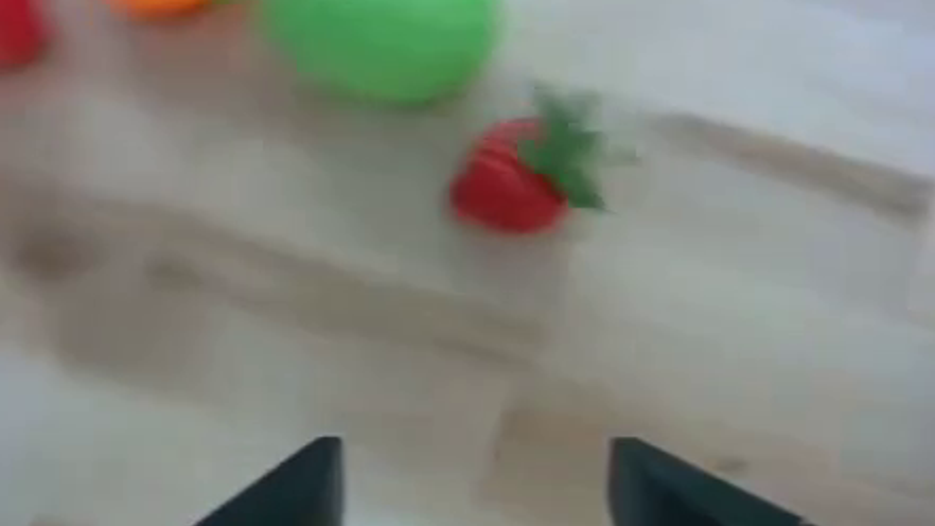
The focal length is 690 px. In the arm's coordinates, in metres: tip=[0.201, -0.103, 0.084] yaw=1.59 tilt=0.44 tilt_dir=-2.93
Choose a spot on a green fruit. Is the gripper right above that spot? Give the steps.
Green fruit: at (382, 32)
Where the gripper would land: (495, 435)
Offset right in the picture ≈ -0.029 m
Offset up in the picture ≈ 0.107 m
Picture right, in the arm's axes = (cos(yaw), sin(yaw)) = (cos(1.59), sin(1.59)) = (-0.019, 1.000)
Picture up, in the arm's axes = (-sin(yaw), cos(yaw)) = (-1.000, -0.019)
Move = offset right * picture right + offset up * picture up = -0.029 * (-0.019, 1.000) + 0.107 * (-1.000, -0.019) = (-0.106, -0.031) m
New position = tip + move = (0.201, -0.103) + (-0.106, -0.031) = (0.095, -0.134) m
Distance to move = sqrt((-0.106)^2 + (-0.031)^2) = 0.110 m
Lined up (within 0.02 m)? 0.110 >= 0.02, so no
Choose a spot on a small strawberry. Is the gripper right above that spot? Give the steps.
Small strawberry: at (524, 181)
Where the gripper would land: (495, 435)
Offset right in the picture ≈ 0.008 m
Offset up in the picture ≈ 0.073 m
Picture right, in the arm's axes = (cos(yaw), sin(yaw)) = (cos(1.59), sin(1.59)) = (-0.019, 1.000)
Picture up, in the arm's axes = (-sin(yaw), cos(yaw)) = (-1.000, -0.019)
Move = offset right * picture right + offset up * picture up = 0.008 * (-0.019, 1.000) + 0.073 * (-1.000, -0.019) = (-0.073, 0.007) m
New position = tip + move = (0.201, -0.103) + (-0.073, 0.007) = (0.128, -0.096) m
Distance to move = sqrt((-0.073)^2 + 0.007^2) = 0.073 m
Lined up (within 0.02 m)? 0.073 >= 0.02, so no
